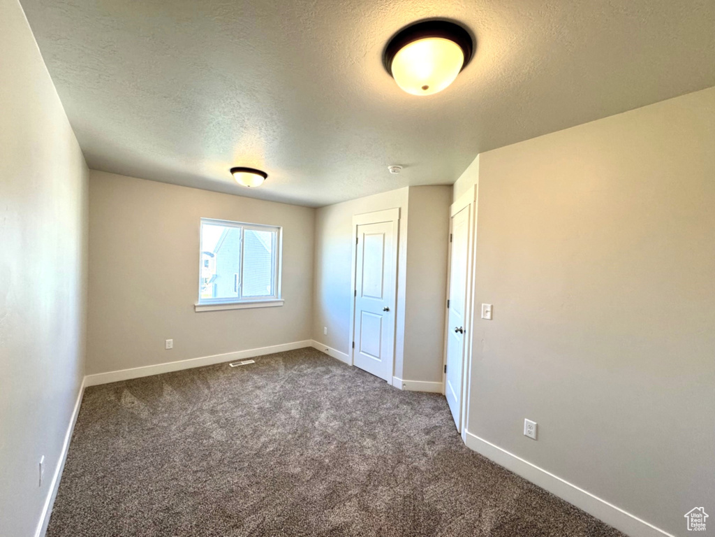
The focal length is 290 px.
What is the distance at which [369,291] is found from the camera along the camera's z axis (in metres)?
3.83

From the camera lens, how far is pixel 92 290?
3.10 meters

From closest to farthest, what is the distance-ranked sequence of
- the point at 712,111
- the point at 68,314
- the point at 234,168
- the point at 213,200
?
the point at 712,111
the point at 68,314
the point at 234,168
the point at 213,200

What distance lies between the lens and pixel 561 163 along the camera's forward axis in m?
1.85

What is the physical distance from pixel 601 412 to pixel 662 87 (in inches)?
69.0

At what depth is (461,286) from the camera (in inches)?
106

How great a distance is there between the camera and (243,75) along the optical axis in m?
1.41

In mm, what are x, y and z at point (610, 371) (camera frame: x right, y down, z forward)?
(1469, 598, 1658)

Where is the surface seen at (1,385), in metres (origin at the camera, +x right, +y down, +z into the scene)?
(-1.22, 0.40, 0.98)

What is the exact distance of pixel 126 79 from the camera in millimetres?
1477

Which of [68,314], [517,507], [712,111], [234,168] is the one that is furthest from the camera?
[234,168]

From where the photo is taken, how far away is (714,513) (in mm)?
1374

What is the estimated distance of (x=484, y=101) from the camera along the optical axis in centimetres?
156

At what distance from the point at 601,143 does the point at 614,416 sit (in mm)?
1591

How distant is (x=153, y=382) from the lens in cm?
328

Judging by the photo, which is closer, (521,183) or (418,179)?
(521,183)

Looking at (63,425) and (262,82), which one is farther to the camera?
(63,425)

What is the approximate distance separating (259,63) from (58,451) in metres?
2.59

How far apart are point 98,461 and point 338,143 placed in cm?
284

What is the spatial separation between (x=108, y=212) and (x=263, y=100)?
2723 millimetres

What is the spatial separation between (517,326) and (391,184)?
1.98 meters

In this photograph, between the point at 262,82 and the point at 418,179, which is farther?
the point at 418,179

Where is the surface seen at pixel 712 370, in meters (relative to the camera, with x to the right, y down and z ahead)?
(1.71, 0.49, 1.38)
